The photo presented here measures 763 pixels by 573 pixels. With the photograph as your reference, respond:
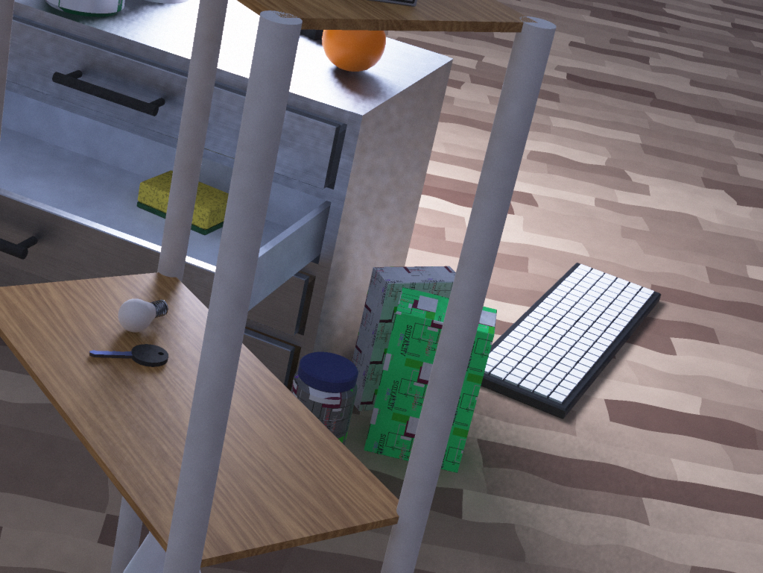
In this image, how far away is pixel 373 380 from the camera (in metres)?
1.647

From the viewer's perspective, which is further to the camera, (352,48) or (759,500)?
(759,500)

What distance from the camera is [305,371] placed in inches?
58.24

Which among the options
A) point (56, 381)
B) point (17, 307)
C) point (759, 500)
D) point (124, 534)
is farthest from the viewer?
point (759, 500)

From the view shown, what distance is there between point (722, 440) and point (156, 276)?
2.893ft

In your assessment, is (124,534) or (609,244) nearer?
(124,534)

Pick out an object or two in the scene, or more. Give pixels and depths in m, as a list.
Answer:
- box [414, 375]: 1.542 m
- bulb [140, 313]: 1.036 m

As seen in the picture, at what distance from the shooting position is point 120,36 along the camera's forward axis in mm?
1538

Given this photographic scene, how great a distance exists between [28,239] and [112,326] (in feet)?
1.153

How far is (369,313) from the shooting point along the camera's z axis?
5.352 feet

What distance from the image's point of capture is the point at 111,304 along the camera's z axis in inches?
42.46

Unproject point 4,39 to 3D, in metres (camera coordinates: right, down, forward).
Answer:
(-0.246, -0.161, 0.972)

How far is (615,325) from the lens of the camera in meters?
1.965

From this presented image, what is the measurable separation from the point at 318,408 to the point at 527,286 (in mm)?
652

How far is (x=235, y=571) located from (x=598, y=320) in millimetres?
775

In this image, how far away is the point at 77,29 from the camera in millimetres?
1554

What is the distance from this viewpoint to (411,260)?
2063 mm

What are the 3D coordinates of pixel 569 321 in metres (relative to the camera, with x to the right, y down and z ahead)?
(0.246, 0.045, 1.947)
